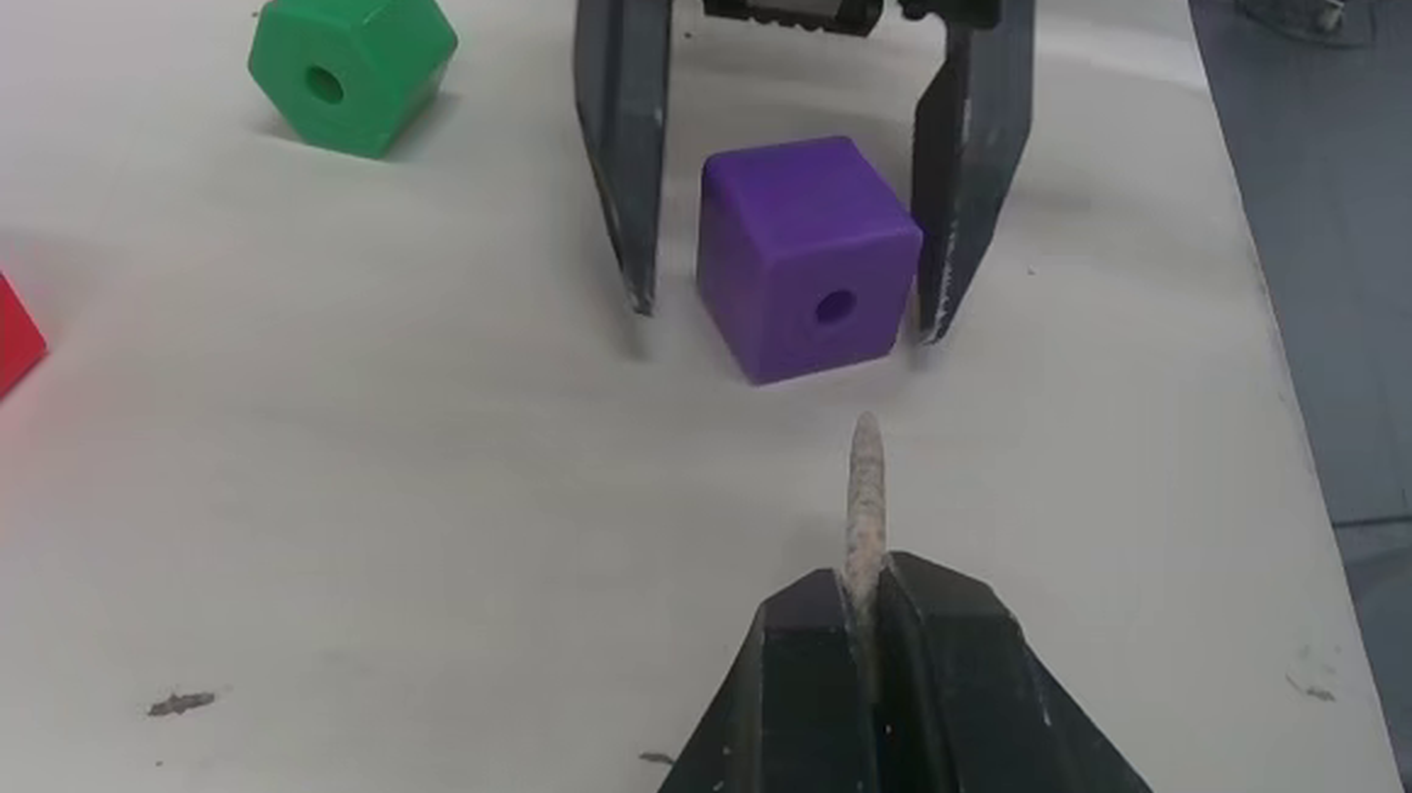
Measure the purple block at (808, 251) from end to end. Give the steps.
Actual span ~ 3.9 cm
Opposite edges: (793, 145), (825, 369)
Span in pixels = sqrt((825 - 793)**2 + (369 - 145)**2) = 226 px
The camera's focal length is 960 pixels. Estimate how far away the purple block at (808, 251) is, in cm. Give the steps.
Depth = focal length * actual span / span in pixels = 960 * 3.9 / 226 = 16.6 cm
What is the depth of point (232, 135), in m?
0.208
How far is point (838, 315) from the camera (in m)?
0.168
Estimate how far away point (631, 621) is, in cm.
13.8
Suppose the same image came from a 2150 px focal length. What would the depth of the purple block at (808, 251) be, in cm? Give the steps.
Depth = focal length * actual span / span in pixels = 2150 * 3.9 / 226 = 37.1 cm
